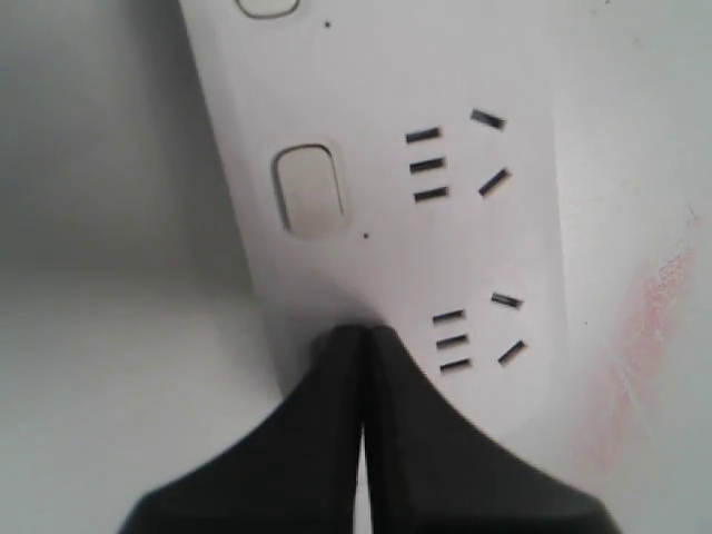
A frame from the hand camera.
The z-distance from the camera to the spot at pixel column 366, row 51 is 4 inches.
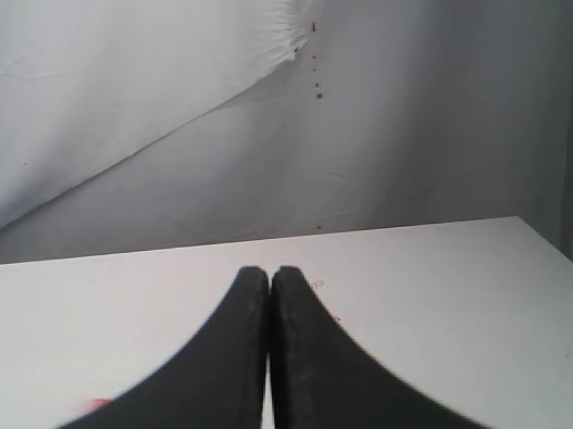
The z-distance from the camera to the spot at pixel column 339, row 230 is 34 inches.
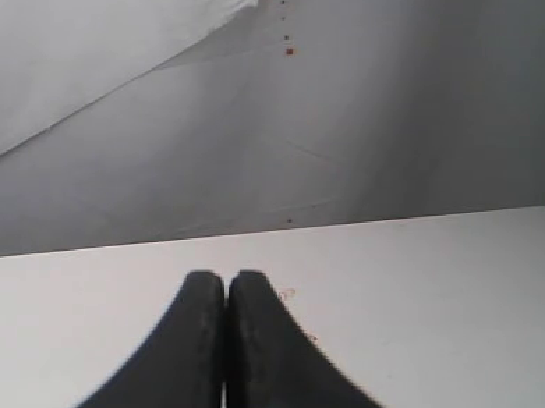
The z-distance from the camera to the spot at pixel column 147, row 383 is 3 inches.
